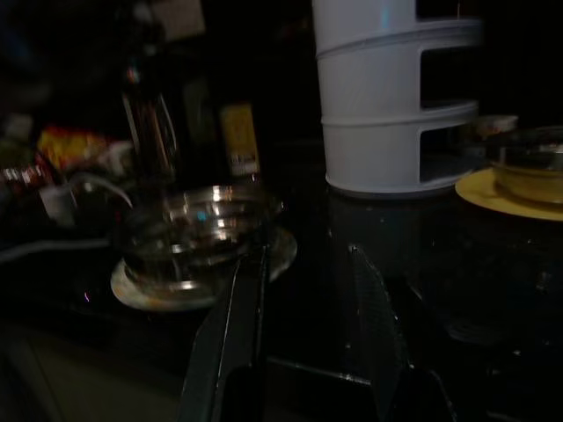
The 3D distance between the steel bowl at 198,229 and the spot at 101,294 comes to 11.6 centimetres.
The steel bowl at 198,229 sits 39.8 centimetres from the camera.
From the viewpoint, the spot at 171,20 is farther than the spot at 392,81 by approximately 34.1 centimetres.
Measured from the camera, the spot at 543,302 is 25.7 centimetres away.
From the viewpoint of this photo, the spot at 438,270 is 31.5 centimetres away.
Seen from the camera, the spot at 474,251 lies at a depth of 34.1 centimetres.
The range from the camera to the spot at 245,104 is 75.0 centimetres.
